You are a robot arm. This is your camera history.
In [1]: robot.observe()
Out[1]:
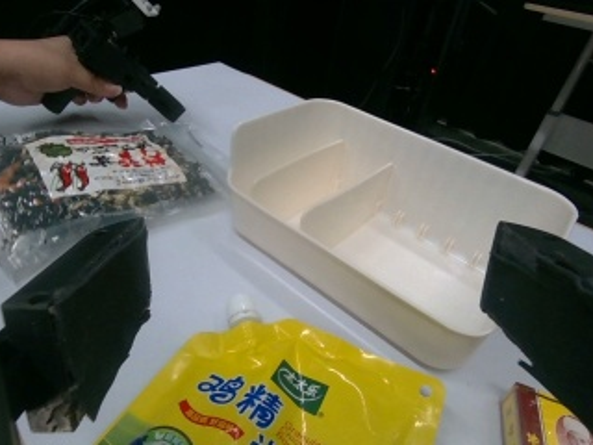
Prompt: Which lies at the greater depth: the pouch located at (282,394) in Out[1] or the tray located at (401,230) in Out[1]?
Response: The tray.

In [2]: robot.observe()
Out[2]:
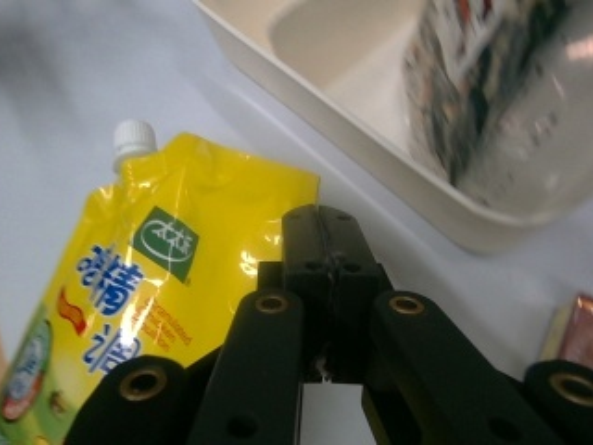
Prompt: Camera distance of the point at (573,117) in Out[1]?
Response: Approx. 151.8 cm.

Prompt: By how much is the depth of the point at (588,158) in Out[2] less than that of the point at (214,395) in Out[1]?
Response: 11.0 cm.

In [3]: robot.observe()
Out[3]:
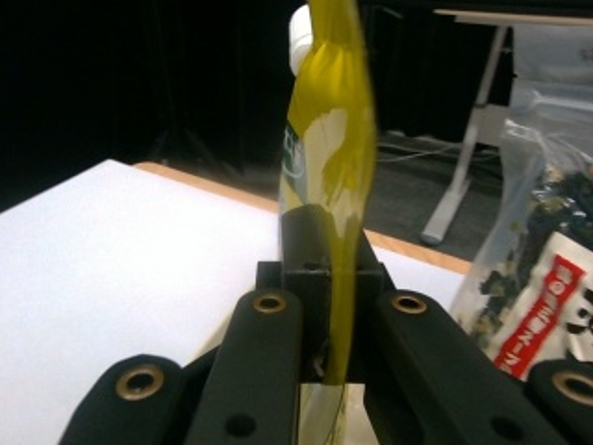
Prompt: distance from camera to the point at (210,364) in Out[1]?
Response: Approx. 23.9 cm.

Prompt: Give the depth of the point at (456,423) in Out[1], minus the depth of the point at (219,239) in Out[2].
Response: 9.6 cm.

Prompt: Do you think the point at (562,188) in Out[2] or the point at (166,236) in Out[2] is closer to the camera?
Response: The point at (562,188) in Out[2].

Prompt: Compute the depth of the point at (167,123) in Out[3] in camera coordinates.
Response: Approx. 141.5 cm.

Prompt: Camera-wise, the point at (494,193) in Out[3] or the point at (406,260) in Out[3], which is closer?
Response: The point at (406,260) in Out[3].

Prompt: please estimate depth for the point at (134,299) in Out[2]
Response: Approx. 14.7 cm.

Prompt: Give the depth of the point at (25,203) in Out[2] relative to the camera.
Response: Approx. 24.5 cm.

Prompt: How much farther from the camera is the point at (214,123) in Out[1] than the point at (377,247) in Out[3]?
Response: 12.0 cm.

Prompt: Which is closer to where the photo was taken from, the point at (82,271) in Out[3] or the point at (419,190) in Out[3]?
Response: The point at (82,271) in Out[3].

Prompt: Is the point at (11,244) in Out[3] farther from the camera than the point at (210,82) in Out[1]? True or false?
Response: False.

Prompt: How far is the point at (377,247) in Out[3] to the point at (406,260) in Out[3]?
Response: Approx. 3.2 cm.

